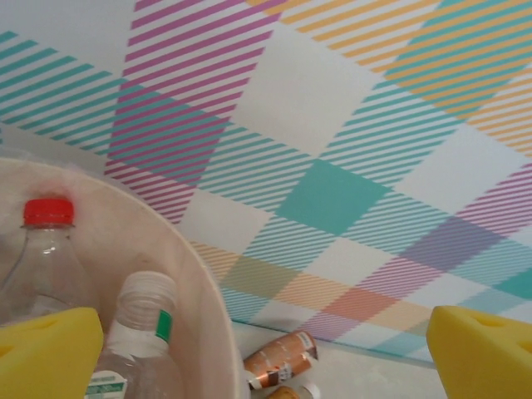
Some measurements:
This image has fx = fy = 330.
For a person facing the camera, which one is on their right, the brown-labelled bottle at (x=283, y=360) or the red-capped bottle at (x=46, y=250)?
The red-capped bottle.
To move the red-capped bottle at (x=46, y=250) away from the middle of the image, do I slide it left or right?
Left.
